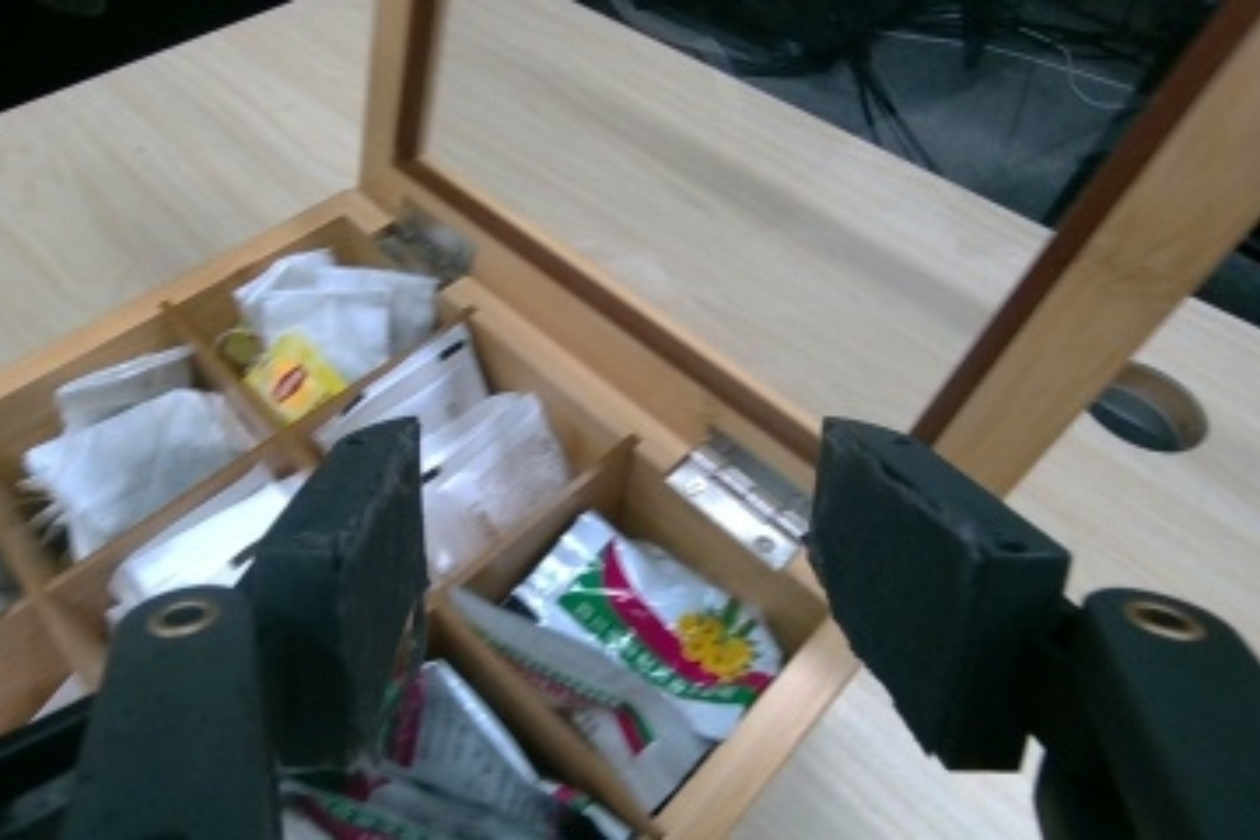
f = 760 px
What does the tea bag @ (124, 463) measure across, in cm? about 3 centimetres
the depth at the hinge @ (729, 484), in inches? about 8 inches
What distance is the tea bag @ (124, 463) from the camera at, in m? about 0.21 metres
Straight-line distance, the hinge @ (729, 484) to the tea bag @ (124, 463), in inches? about 6 inches
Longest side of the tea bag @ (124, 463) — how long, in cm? about 6 centimetres
